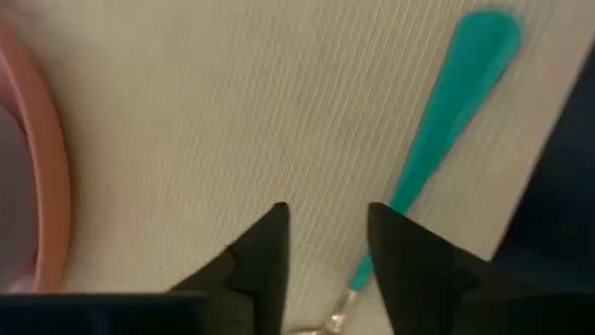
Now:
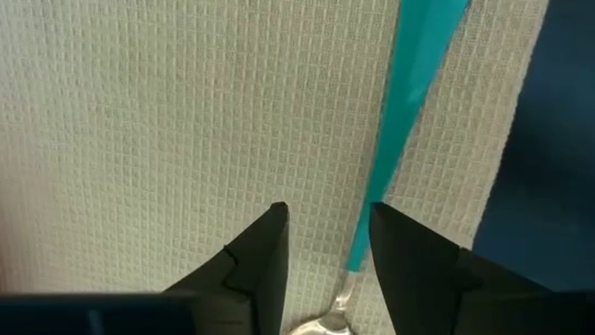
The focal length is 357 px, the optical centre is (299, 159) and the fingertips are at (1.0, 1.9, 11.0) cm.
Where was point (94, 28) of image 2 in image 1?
[205, 48]
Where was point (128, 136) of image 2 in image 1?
[205, 133]
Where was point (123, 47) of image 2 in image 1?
[220, 67]
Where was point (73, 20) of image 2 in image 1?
[192, 40]
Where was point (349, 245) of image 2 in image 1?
[354, 266]
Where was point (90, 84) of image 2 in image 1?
[189, 88]
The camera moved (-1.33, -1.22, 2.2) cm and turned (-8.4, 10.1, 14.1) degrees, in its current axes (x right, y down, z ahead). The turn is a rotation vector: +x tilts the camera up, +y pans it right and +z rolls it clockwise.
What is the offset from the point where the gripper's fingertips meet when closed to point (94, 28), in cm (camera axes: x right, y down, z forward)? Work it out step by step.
In image 1: (205, 48)
Lens distortion: small, but the point shifts too little to triangulate reliably
Depth ≈ 12.1 cm
Right of the camera = (x - centre x) · depth / focal length = (94 - 299) · 12.1 / 357 = -6.9 cm
Down from the camera = (y - centre y) · depth / focal length = (28 - 159) · 12.1 / 357 = -4.4 cm
Offset = (right, down, depth) - fingertips = (-6.9, -4.4, 12.1) - (1.0, 1.9, 11.0) = (-7.9, -6.3, 1.1) cm
Between the fingers? no
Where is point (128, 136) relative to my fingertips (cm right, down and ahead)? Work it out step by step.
In image 1: (205, 133)
Lens distortion: small
Without the rotation = (205, 133) rotated by (8.4, -10.1, -14.1) degrees = (121, 110)
Disparity in y = 110 - 136 = -26 px
Pixels from centre = 110 - 159 = -49 px
Depth = (focal length · move down - pixels from centre · move ahead) / disparity = (357 · (-1.22) - (-49) · 2.2) / (-26) = (-435.54 - (-107.8)) / (-26) = -327.74 / (-26) = 12.6 cm
Right of the camera = (x - centre x) · depth / focal length = (128 - 299) · 12.6 / 357 = -6.0 cm
Down from the camera = (y - centre y) · depth / focal length = (136 - 159) · 12.6 / 357 = -0.8 cm
Offset = (right, down, depth) - fingertips = (-6.0, -0.8, 12.6) - (1.0, 1.9, 11.0) = (-7.0, -2.7, 1.6) cm
Between the fingers? no
